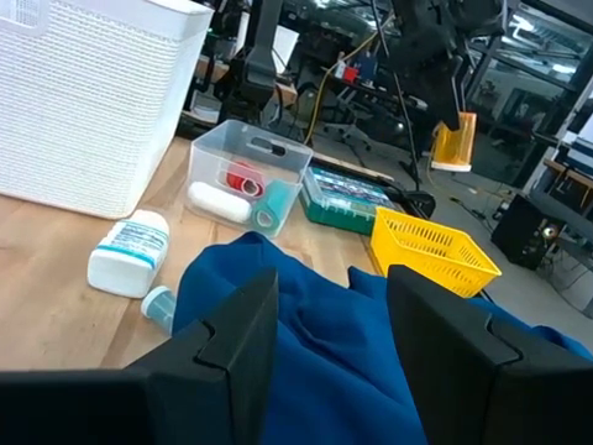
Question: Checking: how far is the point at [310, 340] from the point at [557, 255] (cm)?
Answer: 370.3

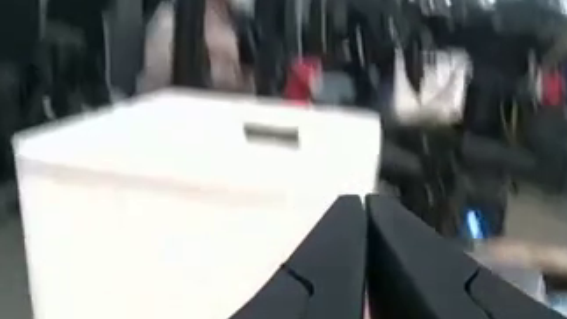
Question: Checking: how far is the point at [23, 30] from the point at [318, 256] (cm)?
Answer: 353.6

